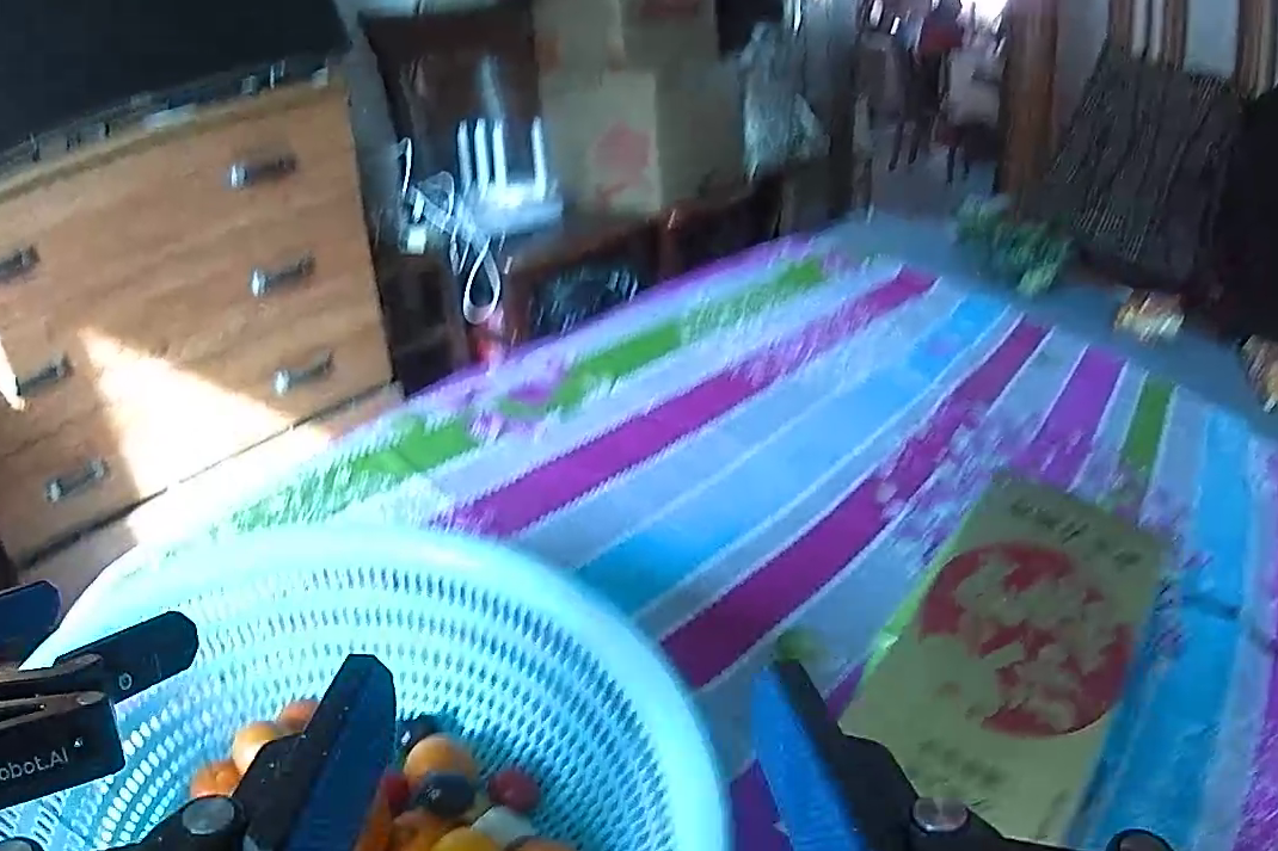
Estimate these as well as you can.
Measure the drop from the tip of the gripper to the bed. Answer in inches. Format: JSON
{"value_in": 10.1}

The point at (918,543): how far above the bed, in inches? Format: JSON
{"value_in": 0.0}

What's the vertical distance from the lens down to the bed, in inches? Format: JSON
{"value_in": 14.4}

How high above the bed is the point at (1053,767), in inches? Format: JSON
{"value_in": 4.3}

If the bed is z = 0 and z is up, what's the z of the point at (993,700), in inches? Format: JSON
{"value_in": 4.3}

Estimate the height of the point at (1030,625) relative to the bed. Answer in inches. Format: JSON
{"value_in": 4.7}

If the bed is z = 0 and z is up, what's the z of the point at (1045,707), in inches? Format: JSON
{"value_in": 4.5}

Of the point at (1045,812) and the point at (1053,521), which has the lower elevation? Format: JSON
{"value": "point at (1045,812)"}

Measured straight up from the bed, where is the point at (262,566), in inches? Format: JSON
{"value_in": 4.2}

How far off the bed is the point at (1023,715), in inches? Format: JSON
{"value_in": 4.3}

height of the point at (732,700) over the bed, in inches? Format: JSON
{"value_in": 0.0}

